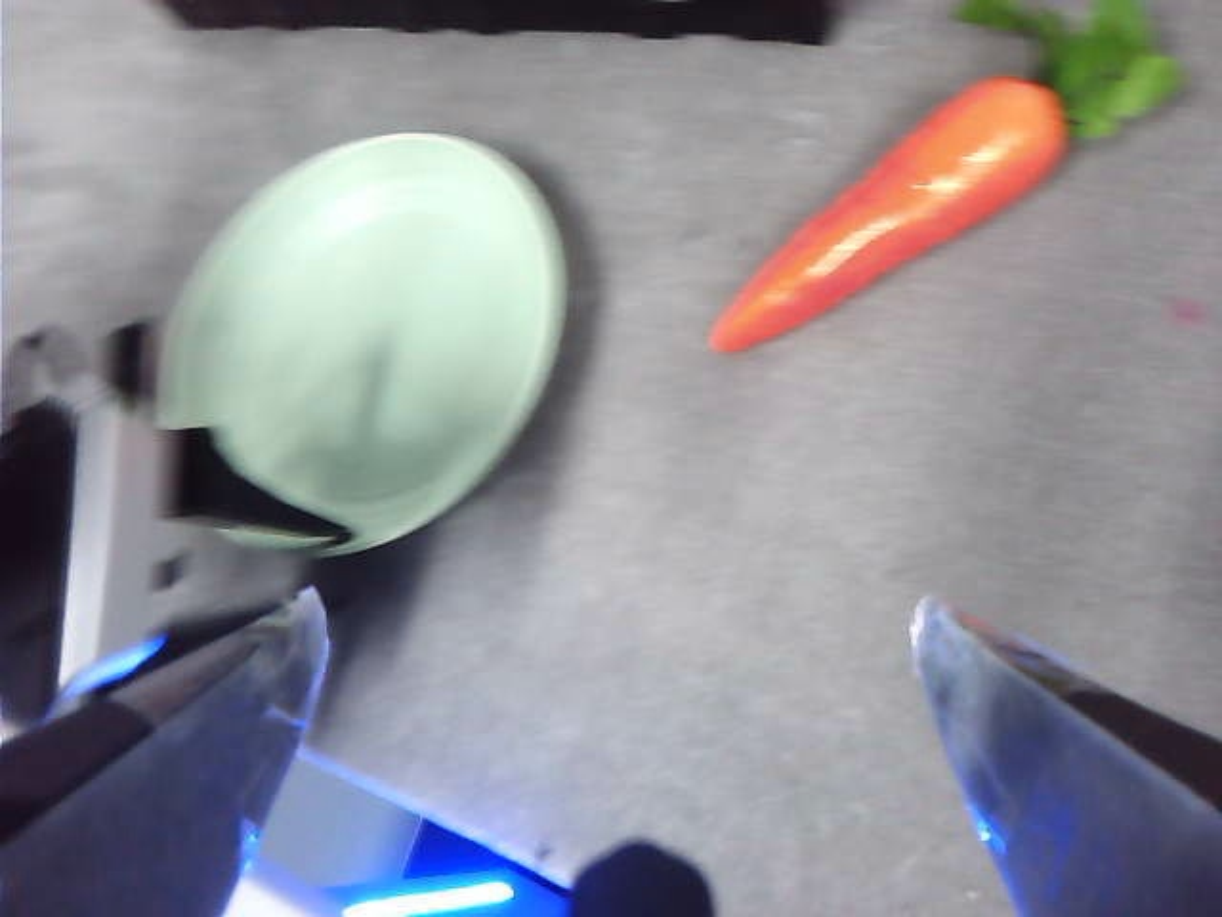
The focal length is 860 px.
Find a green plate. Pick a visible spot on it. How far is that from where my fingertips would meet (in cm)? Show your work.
Where the fingertips would meet: at (625, 621), depth ≈ 13.4 cm
Green plate: at (365, 325), depth ≈ 41.0 cm
Forward = object depth − fingertip depth = 41.0 − 13.4 = 27.6 cm
Right of the fingertips ≈ -12.4 cm
Down from the fingertips ≈ -8.8 cm
Straight-line distance = √(forward² + right² + down²) = √(27.6² + (-12.4)² + (-8.8)²) = 31.5 cm
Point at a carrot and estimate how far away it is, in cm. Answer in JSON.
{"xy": [898, 191], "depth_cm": 30.9}
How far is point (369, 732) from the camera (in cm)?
35.2
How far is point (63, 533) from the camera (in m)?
0.240
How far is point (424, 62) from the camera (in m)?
0.449
